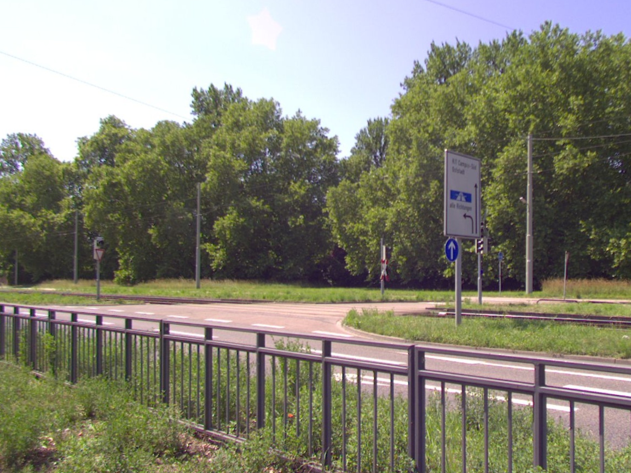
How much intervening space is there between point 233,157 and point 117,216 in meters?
16.3

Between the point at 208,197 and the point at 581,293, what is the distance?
47097 millimetres

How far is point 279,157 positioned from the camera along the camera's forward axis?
7810cm

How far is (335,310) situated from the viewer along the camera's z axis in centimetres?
2463

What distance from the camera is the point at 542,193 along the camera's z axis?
137 ft

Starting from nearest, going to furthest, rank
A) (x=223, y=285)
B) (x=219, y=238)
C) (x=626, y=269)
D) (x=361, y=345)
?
(x=361, y=345)
(x=626, y=269)
(x=223, y=285)
(x=219, y=238)

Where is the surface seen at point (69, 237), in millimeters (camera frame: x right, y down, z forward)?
(-35422, 242, 84245)

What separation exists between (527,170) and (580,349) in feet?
105

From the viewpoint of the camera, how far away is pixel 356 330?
1534 cm

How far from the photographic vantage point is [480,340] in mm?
11813

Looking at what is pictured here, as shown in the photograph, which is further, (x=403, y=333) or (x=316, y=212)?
(x=316, y=212)

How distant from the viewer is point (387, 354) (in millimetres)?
11235

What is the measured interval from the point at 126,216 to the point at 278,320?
55.6 m

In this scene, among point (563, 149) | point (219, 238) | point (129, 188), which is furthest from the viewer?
point (129, 188)

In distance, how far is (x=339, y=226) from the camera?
54522mm

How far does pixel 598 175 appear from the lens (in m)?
42.3

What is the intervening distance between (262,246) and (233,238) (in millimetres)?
5488

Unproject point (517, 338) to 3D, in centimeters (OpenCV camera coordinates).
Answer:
(440, 216, 1141)

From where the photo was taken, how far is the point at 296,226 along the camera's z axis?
207 ft

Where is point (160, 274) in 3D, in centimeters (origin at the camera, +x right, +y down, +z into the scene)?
(-1825, 442, 6739)

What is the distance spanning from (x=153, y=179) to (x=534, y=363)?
6597 cm

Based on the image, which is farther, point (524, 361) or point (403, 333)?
point (403, 333)

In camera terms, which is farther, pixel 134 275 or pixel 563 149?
pixel 134 275
